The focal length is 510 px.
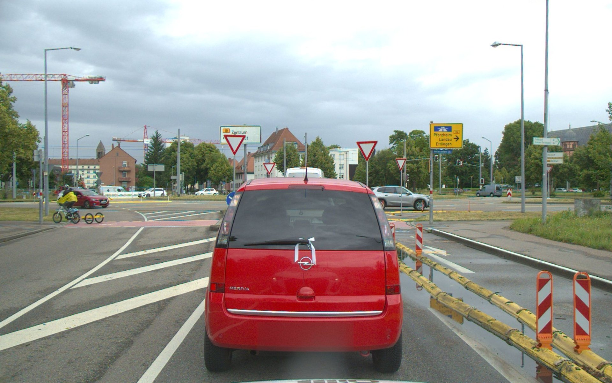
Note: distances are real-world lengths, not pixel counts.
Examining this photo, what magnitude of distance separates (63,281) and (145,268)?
1615 mm

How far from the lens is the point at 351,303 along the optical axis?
12.7ft

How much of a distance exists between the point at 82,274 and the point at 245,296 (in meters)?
6.91

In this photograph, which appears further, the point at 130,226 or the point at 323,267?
the point at 130,226

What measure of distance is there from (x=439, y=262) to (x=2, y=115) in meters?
31.4

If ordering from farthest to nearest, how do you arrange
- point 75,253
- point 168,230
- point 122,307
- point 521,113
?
point 521,113 → point 168,230 → point 75,253 → point 122,307

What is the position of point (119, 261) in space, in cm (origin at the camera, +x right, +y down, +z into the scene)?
(-431, 156, 1157)

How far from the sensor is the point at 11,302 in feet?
23.9

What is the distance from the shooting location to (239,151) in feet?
61.4

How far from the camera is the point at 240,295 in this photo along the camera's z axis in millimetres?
3916

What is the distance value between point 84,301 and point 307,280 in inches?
185

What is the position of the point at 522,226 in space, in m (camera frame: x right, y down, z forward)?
(7.46, 1.28, 18.19)

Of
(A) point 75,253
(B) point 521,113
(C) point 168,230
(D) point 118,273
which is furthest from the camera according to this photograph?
(B) point 521,113

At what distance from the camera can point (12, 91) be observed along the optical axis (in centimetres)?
3438

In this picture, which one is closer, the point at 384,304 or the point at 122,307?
the point at 384,304

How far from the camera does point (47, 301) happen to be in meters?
7.30

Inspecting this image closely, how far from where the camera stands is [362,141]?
63.8 ft

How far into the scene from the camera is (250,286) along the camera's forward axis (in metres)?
3.92

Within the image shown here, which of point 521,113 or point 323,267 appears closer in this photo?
point 323,267

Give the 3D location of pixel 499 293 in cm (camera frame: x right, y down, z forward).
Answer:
(274, 146, 747)

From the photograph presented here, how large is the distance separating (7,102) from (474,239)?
3125cm

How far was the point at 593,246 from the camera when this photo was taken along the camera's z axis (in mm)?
12880

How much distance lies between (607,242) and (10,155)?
34.9 metres
